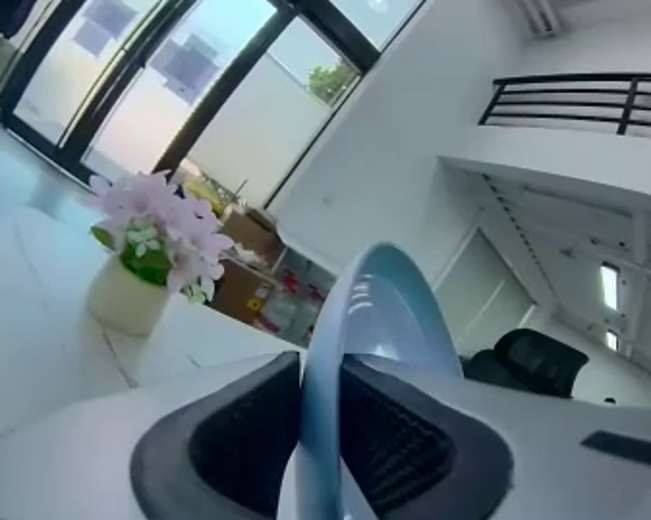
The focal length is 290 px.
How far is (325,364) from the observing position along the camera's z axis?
0.104 m

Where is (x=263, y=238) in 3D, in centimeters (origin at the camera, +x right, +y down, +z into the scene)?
(-47.8, -15.9, 222.5)

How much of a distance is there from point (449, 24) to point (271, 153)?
2.420 m

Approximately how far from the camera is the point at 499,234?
3794mm

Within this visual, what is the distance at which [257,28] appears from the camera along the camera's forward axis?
6.670ft

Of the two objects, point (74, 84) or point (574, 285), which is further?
point (574, 285)

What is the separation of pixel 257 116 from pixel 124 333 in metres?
2.507

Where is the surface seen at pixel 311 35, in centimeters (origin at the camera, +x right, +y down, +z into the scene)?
(-11.5, -212.0, 226.9)

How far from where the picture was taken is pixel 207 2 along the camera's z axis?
5.840ft

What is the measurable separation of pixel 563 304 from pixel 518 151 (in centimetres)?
444.2

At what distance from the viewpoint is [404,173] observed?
9.314 feet

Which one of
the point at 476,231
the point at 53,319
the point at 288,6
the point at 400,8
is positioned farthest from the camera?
the point at 476,231

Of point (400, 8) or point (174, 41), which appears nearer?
point (174, 41)

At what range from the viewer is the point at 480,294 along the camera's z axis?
13.904ft

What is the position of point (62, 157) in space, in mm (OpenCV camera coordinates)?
(-2208, -774, 1819)

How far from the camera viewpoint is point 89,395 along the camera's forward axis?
0.228 meters

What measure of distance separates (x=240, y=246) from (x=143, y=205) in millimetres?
1843

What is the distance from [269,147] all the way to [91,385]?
258.7 cm

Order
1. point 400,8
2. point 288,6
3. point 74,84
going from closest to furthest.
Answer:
point 74,84 < point 288,6 < point 400,8

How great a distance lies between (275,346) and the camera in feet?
1.955

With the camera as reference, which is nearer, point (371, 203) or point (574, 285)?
point (371, 203)

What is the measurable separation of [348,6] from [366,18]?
22.3 cm

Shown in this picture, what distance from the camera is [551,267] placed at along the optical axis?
13.326ft
